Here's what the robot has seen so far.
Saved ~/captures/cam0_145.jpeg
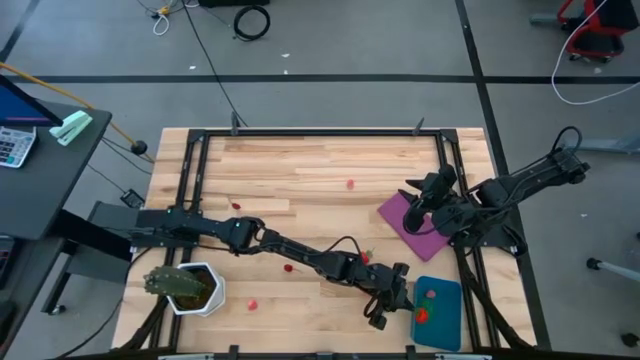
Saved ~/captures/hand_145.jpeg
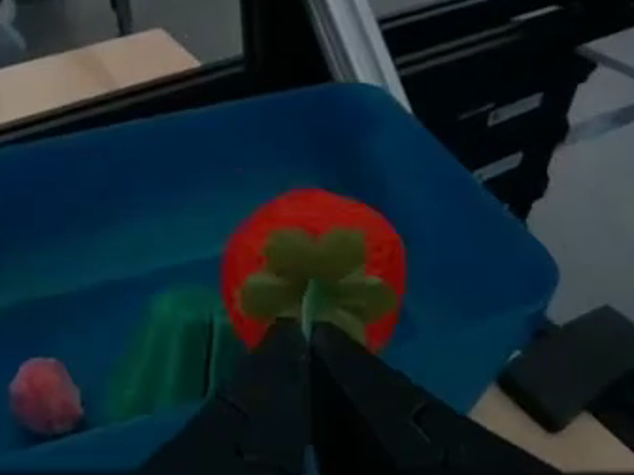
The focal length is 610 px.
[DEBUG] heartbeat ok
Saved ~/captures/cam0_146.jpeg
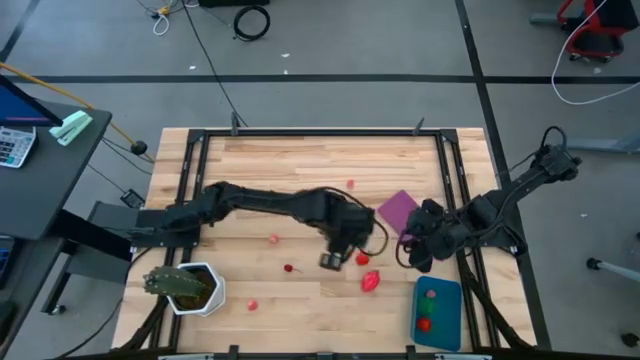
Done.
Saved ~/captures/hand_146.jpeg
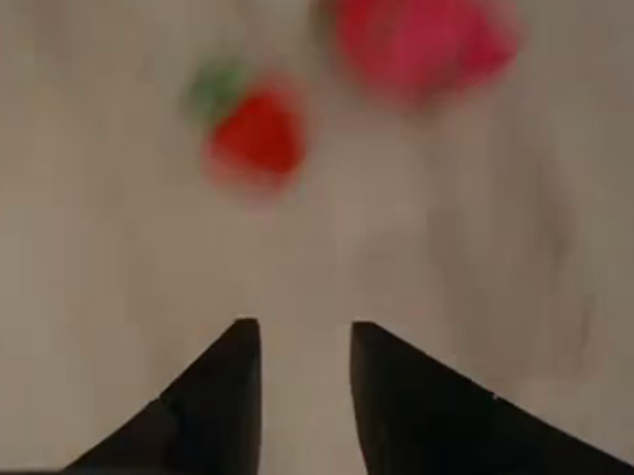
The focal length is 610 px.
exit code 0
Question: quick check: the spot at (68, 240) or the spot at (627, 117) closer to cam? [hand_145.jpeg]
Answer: the spot at (68, 240)

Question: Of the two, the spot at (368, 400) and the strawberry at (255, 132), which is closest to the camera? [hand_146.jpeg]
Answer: the spot at (368, 400)

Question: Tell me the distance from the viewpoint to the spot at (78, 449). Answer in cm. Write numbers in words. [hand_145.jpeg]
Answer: thirteen centimetres

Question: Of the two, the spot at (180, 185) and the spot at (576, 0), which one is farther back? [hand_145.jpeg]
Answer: the spot at (576, 0)

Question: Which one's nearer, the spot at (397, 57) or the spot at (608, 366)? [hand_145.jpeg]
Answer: the spot at (608, 366)

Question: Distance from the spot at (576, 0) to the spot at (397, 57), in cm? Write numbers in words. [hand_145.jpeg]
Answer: fifteen centimetres

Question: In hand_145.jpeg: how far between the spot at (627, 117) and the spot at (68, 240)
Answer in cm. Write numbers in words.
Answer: one hundred fifty-nine centimetres

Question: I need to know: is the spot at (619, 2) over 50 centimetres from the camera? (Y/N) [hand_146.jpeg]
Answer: N

